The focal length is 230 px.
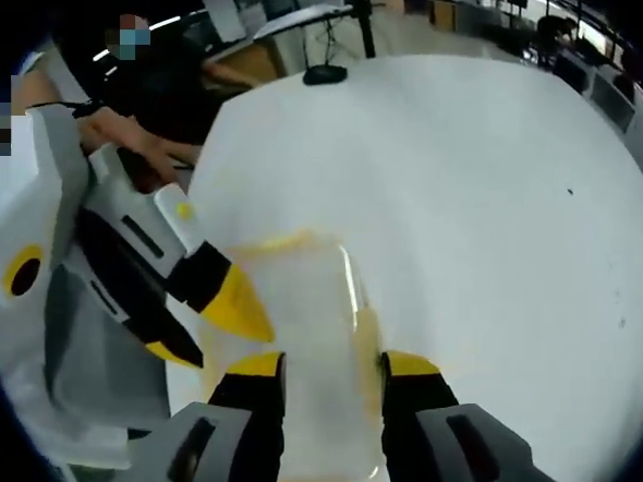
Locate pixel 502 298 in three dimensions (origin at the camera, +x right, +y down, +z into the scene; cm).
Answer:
(16.9, 5.3, 16.2)

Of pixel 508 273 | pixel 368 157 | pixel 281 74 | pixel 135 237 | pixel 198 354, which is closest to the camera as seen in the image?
pixel 135 237

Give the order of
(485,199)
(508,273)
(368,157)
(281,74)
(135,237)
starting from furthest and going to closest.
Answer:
(281,74), (368,157), (485,199), (508,273), (135,237)

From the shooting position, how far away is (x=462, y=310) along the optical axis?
0.559 feet

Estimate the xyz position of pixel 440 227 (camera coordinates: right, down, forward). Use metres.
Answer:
(0.120, -0.014, 0.210)

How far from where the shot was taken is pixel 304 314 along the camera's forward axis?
0.679 feet

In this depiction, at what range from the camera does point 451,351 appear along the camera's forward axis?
0.157 meters

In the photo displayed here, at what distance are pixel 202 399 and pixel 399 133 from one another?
41.8 cm

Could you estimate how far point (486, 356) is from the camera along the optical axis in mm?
145

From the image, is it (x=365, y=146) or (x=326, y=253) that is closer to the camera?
(x=326, y=253)

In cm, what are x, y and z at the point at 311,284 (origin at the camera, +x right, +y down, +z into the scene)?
(-1.0, 4.1, 21.9)

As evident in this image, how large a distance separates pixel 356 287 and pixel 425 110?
29.8 cm

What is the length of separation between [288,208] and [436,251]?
169 mm

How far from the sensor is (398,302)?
0.190 m

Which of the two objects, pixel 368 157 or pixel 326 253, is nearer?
pixel 326 253

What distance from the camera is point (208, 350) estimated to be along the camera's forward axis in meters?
0.213

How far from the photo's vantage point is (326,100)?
368 millimetres

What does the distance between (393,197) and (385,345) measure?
151mm

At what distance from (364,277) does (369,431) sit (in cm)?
14.4

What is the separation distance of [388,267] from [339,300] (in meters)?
0.055

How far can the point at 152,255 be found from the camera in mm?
80

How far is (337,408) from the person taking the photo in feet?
0.526

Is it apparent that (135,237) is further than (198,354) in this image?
No
